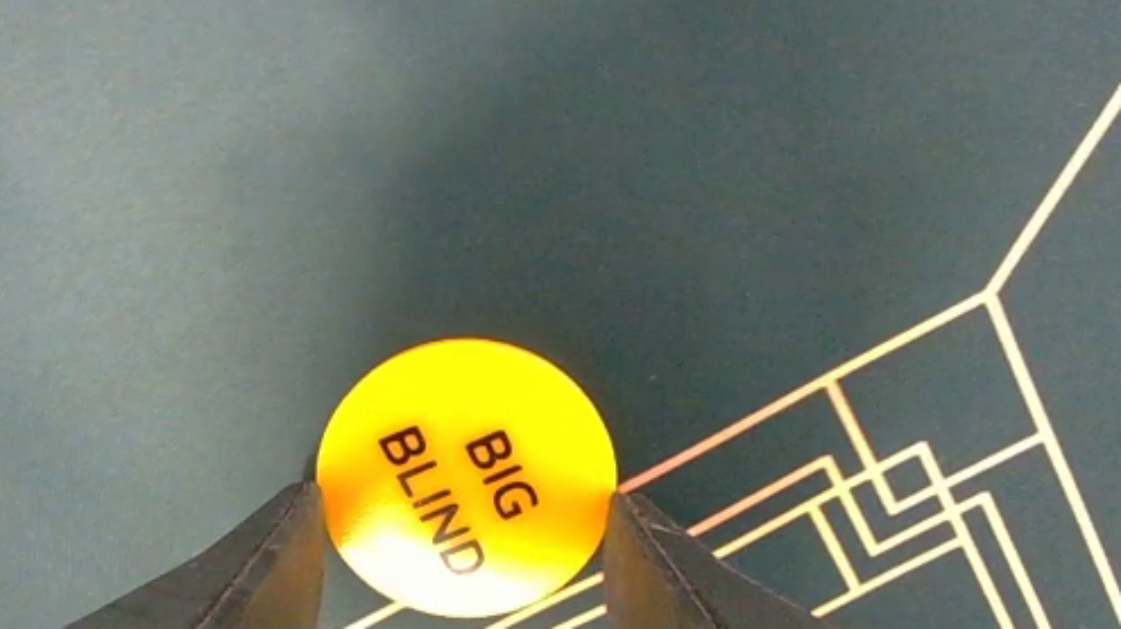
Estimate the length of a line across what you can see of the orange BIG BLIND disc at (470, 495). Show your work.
Actual size ≈ 4.7 cm
Edge pixels: (442, 340), (493, 616)
Size in pixels = √((493 - 442)² + (616 - 340)²) = 281 px
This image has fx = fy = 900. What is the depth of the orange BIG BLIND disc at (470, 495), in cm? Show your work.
Distance = focal length · actual size / size in pixels = 900 · 4.7 / 281 = 15.1 cm
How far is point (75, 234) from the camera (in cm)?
13.5
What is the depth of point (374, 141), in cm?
13.1
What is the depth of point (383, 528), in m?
0.14
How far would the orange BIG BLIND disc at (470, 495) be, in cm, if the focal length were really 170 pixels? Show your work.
Distance = focal length · actual size / size in pixels = 170 · 4.7 / 281 = 2.8 cm
